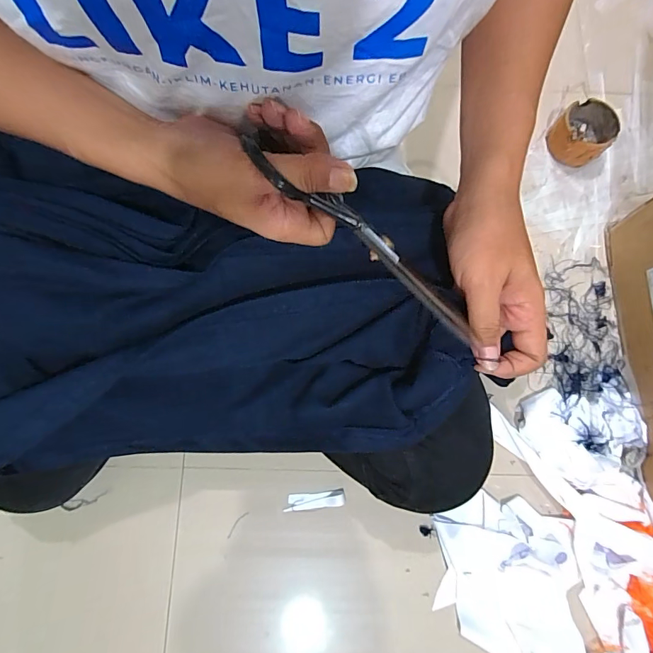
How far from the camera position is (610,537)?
1.630 feet

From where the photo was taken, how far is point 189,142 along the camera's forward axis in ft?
0.860

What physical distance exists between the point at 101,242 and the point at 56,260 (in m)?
0.035

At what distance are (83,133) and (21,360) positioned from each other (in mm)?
210

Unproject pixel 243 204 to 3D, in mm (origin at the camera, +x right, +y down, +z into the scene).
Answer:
(-54, -80, 266)

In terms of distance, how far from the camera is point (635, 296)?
550 millimetres

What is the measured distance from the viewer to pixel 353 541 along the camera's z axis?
508 mm

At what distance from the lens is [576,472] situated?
51.3 centimetres

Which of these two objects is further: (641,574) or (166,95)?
(641,574)

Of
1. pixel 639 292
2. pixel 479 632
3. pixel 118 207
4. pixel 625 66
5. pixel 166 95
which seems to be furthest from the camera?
pixel 625 66

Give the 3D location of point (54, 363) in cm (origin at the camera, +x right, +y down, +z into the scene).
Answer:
(-23.7, 3.2, 35.5)

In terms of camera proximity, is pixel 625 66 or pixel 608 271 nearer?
pixel 608 271

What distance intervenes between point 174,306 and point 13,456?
19.3cm

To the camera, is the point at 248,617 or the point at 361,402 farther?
the point at 248,617

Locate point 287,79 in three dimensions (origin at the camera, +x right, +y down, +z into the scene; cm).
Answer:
(-2.5, -16.2, 26.6)

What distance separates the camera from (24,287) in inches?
12.17

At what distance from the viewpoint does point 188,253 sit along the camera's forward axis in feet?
1.091

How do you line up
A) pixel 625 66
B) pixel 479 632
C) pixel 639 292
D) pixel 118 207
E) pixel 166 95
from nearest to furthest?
pixel 166 95, pixel 118 207, pixel 479 632, pixel 639 292, pixel 625 66

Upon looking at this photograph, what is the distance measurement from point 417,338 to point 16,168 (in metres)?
0.377

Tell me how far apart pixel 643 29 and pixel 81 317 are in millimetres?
968

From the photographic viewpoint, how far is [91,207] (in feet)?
1.100

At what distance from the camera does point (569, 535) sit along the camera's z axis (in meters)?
0.509

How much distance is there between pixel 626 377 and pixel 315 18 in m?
0.583
